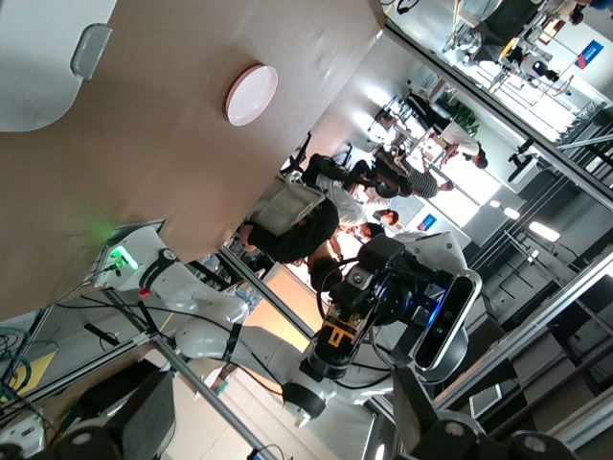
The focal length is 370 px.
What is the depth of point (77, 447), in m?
0.099
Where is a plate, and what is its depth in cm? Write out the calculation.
Location: (252, 91)
Edges: (232, 122), (269, 66)
Size in pixels = √((269 - 232)² + (122 - 66)²) = 67 px
Real size ≈ 18.0 cm
Depth = focal length × real size / size in pixels = 370 × 18.0 / 67 = 99.4 cm
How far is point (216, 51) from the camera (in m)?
0.785
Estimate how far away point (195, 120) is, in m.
0.898
